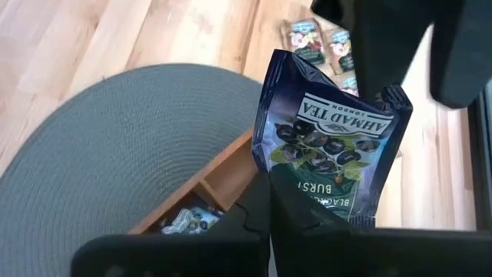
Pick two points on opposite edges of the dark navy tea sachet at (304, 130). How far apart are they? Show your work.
Real size: about 6.6 cm
Endpoints: (257, 115), (392, 160)
Size in the image = sqrt((392 - 257)^2 + (160 - 115)^2) = 142 px
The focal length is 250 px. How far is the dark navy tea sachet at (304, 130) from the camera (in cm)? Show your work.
Distance from the camera = focal length * real size / size in the image = 250 * 6.6 / 142 = 11.6 cm
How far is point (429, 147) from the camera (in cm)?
37.8
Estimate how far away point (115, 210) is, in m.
0.250
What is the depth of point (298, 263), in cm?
6.4
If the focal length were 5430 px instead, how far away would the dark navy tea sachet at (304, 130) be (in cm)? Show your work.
Distance from the camera = focal length * real size / size in the image = 5430 * 6.6 / 142 = 252.4 cm
